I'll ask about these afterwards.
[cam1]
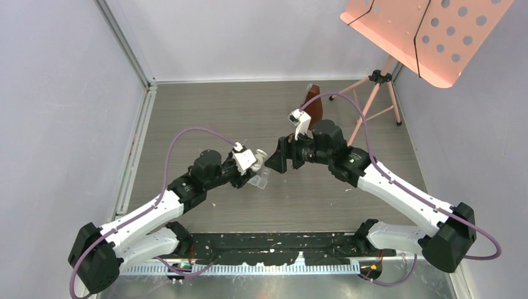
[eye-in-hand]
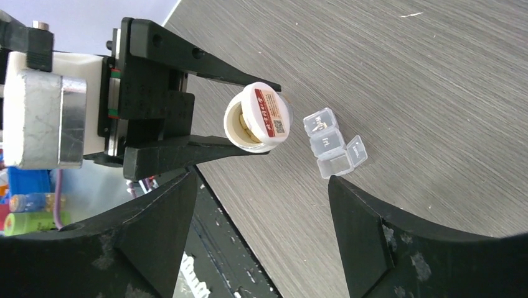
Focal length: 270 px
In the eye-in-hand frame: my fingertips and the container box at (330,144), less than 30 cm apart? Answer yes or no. yes
